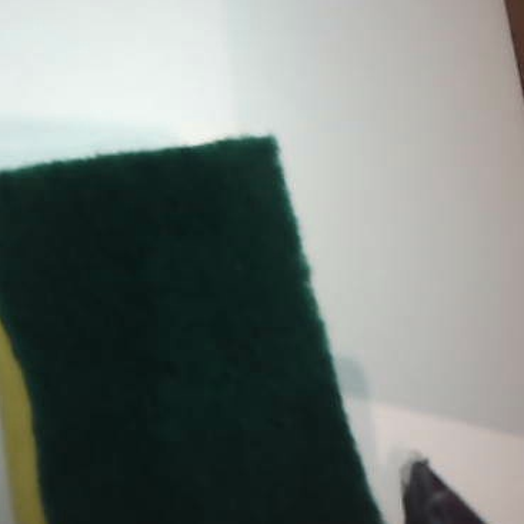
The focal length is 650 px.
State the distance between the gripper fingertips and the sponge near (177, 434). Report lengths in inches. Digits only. 1
